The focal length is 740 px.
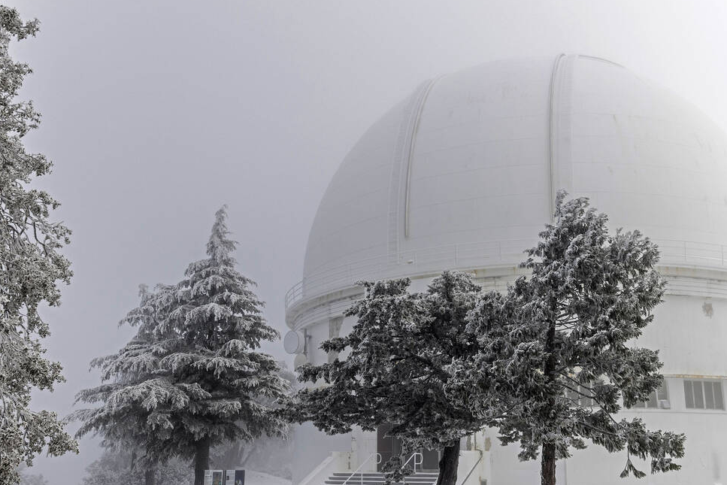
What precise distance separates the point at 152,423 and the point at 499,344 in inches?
567

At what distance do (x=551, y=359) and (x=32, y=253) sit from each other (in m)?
9.19

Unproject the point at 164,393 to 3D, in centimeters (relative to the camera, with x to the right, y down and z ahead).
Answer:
(-652, 495, 2406)

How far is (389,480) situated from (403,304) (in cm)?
513

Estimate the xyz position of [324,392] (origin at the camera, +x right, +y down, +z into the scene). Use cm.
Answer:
(-93, 359, 1764)

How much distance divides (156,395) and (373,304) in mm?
11261

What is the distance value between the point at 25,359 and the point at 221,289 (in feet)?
59.9

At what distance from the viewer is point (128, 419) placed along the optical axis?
83.1 ft

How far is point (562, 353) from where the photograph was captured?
45.3 feet

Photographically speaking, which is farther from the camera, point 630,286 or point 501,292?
point 501,292

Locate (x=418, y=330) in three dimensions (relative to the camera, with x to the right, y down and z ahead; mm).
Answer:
(1167, 1874, 15824)

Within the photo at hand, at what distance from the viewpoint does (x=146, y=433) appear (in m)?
25.6

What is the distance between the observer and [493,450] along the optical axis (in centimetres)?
2659

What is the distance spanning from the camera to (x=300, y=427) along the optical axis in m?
34.9

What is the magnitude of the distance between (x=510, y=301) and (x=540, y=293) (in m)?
0.63

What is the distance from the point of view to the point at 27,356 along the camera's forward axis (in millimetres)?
9969

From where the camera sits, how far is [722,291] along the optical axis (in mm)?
28864

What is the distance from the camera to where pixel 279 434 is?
27.0m

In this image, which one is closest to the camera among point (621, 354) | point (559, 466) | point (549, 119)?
point (621, 354)

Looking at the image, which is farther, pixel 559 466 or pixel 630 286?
pixel 559 466

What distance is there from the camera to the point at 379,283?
56.4 feet

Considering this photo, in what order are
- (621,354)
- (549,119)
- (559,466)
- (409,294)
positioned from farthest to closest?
(549,119)
(559,466)
(409,294)
(621,354)

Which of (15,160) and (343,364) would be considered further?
(343,364)
